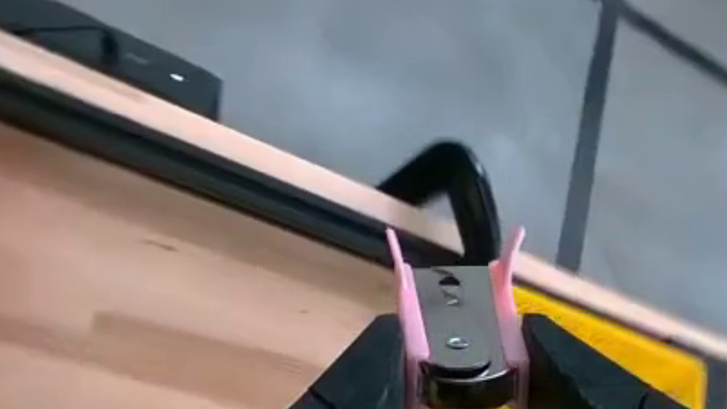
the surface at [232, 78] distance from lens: 1272 millimeters
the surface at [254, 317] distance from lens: 314 millimeters
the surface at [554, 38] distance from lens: 1657 millimeters
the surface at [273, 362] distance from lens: 311 millimeters
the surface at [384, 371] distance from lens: 80 millimeters
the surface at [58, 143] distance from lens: 302 millimeters
